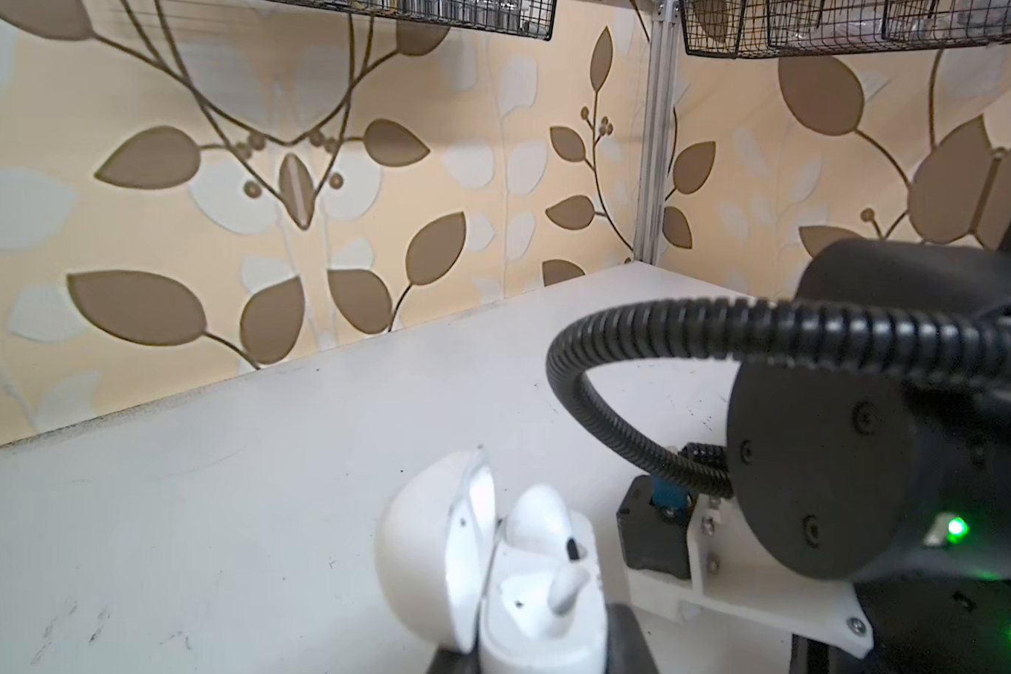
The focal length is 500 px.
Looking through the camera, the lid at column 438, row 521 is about 8.2 cm away.
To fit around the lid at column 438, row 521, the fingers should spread 2.0 cm.
